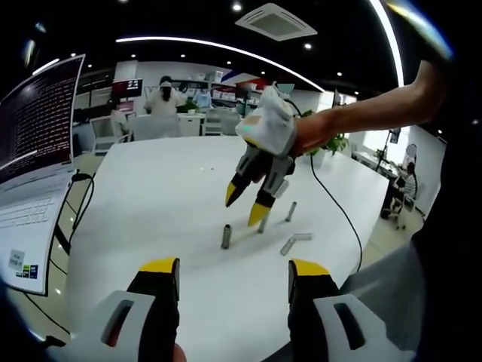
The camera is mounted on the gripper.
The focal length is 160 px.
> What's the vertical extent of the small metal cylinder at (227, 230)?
5.6 cm
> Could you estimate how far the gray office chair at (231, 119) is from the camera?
269.7 cm
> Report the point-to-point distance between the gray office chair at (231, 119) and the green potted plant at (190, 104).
135.9 cm
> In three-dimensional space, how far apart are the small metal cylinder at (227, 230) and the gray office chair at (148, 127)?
120.7 cm
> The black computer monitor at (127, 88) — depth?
209.5 cm
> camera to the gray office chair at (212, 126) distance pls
287.6 cm
